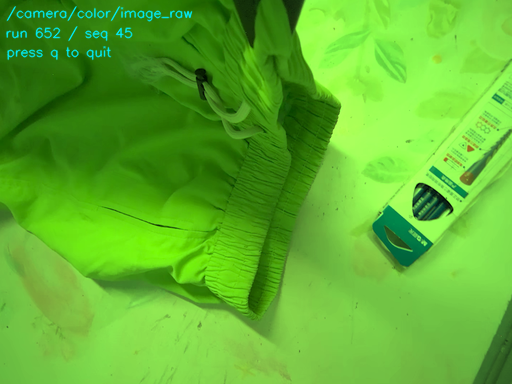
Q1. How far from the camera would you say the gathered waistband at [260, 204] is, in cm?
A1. ~23.9 centimeters

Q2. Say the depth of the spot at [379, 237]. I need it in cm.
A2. ~21.6 centimeters

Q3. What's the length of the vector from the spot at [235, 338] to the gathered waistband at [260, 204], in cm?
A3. ~14.4 centimeters

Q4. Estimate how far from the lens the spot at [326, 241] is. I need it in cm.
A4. ~24.3 centimeters

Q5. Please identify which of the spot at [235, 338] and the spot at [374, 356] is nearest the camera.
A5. the spot at [374, 356]

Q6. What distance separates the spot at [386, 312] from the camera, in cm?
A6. ~22.7 centimeters

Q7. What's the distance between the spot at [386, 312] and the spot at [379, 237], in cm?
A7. ~7.0 centimeters

